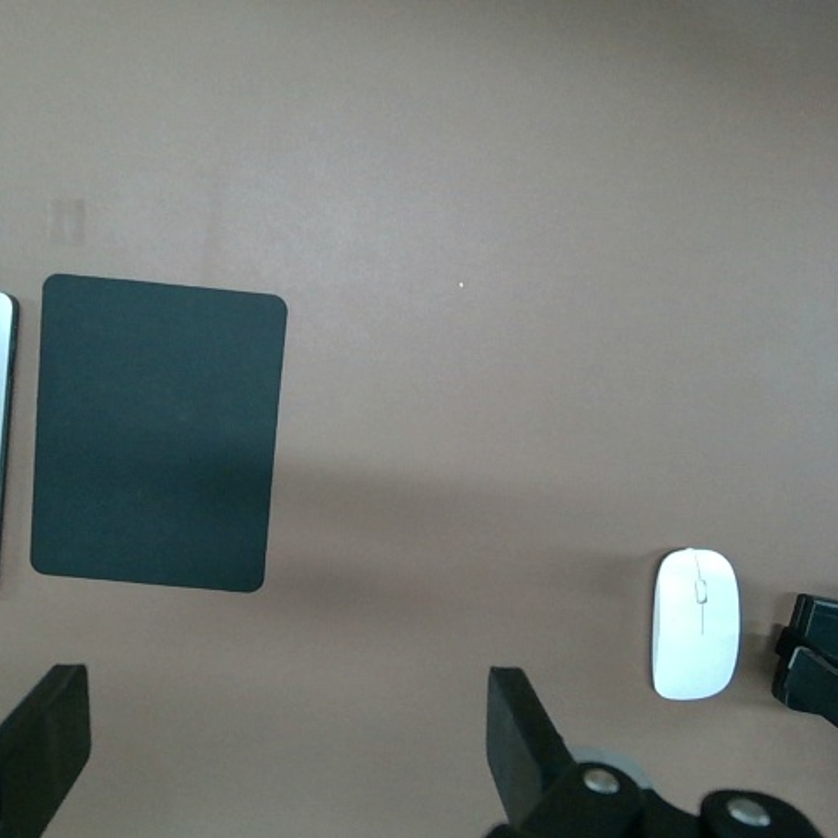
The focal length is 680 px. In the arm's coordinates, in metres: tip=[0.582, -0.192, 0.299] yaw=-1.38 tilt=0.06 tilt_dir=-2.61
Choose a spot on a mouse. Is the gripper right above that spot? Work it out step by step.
Mouse: at (697, 611)
Where the gripper would land: (307, 452)
Offset right in the image ~ 0.270 m
Offset up in the image ~ -0.117 m
Image right, in the arm's axes = (cos(yaw), sin(yaw)) = (cos(-1.38), sin(-1.38)) = (0.190, -0.982)
Image up, in the arm's axes = (-sin(yaw), cos(yaw)) = (0.982, 0.190)
Move = offset right * image right + offset up * image up = 0.270 * (0.190, -0.982) + (-0.117) * (0.982, 0.190) = (-0.064, -0.287) m
Target = tip + move = (0.582, -0.192) + (-0.064, -0.287) = (0.518, -0.479) m
Length of the move = sqrt((-0.064)**2 + (-0.287)**2) = 0.294 m
Lined up (within 0.02 m)? 0.294 >= 0.02, so no
